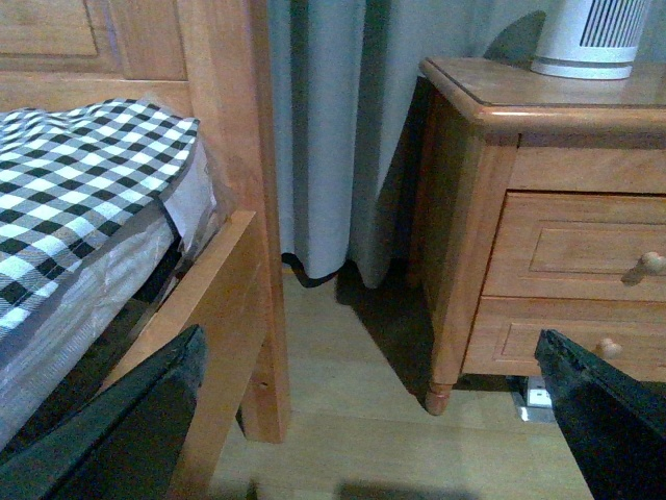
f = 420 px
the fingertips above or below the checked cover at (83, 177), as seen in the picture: below
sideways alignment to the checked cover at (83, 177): left: 16.2 centimetres
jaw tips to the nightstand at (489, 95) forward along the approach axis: 37.5 centimetres
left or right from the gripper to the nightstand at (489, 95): right
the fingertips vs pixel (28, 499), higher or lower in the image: higher
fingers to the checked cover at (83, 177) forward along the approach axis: 16.6 centimetres
